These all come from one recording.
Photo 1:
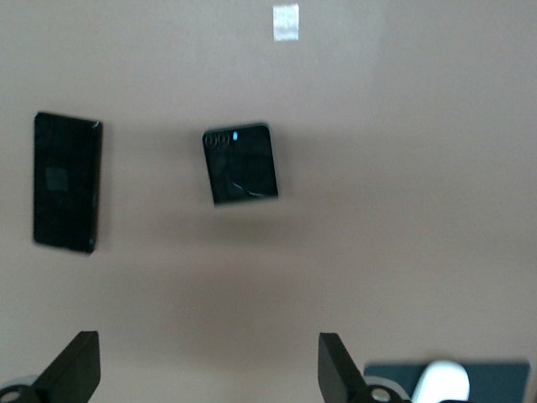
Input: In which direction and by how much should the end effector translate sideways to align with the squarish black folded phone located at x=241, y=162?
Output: right 1.9cm
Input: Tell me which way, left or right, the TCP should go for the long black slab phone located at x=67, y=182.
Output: left
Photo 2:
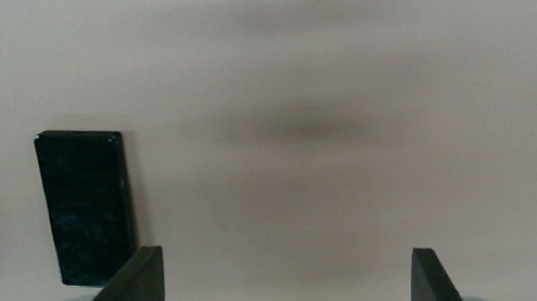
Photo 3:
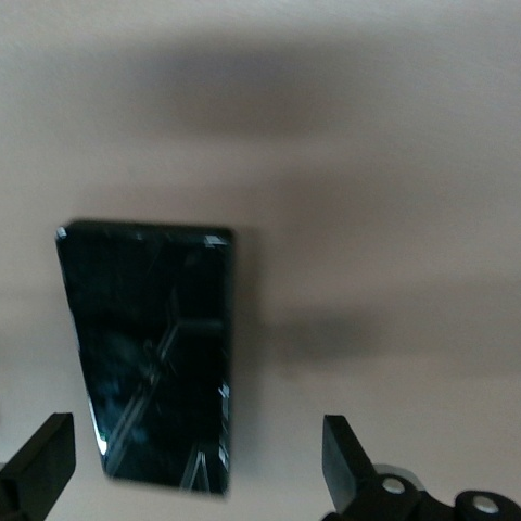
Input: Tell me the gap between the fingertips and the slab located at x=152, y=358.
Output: ~3.8cm
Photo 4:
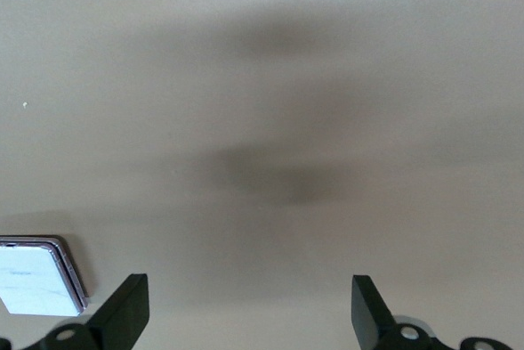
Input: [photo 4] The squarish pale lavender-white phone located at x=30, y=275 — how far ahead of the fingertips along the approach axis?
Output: ~13.8cm
